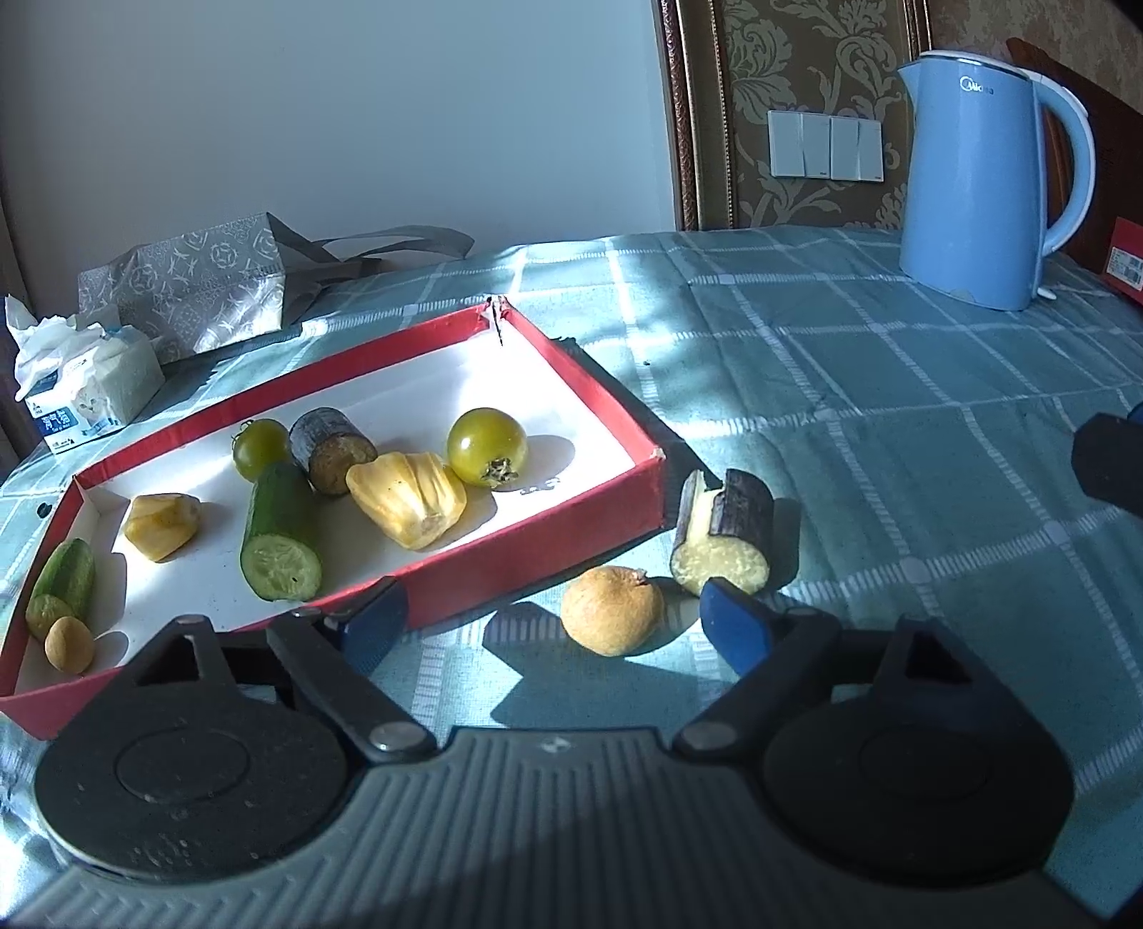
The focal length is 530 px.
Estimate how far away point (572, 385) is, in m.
0.262
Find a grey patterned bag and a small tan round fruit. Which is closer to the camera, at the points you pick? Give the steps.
Grey patterned bag: pixel (243, 279), depth ≈ 43.7 cm
Small tan round fruit: pixel (613, 607), depth ≈ 15.3 cm
Compare the depths: 15.3 < 43.7
Answer: small tan round fruit
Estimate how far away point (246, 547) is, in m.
0.177
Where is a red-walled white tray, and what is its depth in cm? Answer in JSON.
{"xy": [585, 494], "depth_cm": 17.6}
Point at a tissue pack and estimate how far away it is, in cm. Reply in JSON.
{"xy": [101, 388], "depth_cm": 33.9}
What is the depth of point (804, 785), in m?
0.047
